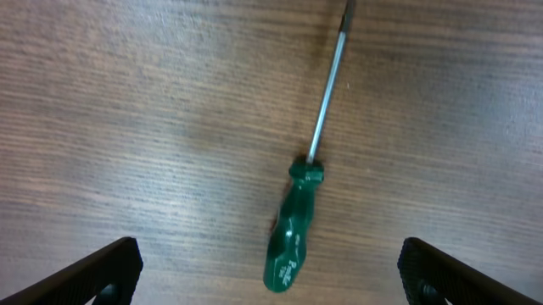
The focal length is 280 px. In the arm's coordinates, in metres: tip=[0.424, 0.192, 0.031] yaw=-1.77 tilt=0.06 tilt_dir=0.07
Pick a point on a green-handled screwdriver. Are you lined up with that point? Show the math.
Green-handled screwdriver: at (285, 257)
Going straight down, the gripper lands at: (272, 187)
Gap right in the image ≈ 0.007 m
Gap up in the image ≈ -0.027 m
Image right, in the arm's axes = (cos(yaw), sin(yaw)) = (cos(-1.77), sin(-1.77)) = (-0.198, -0.980)
Image up, in the arm's axes = (-sin(yaw), cos(yaw)) = (0.980, -0.198)
Move = gap right × image right + gap up × image up = 0.007 × (-0.198, -0.980) + (-0.027) × (0.980, -0.198) = (-0.028, -0.002) m
New position = tip + move = (0.424, 0.192) + (-0.028, -0.002) = (0.396, 0.190) m
Length of the move = √((-0.028)² + (-0.002)²) = 0.028 m
Lined up (within 0.02 m)? 0.028 ≥ 0.02, so no
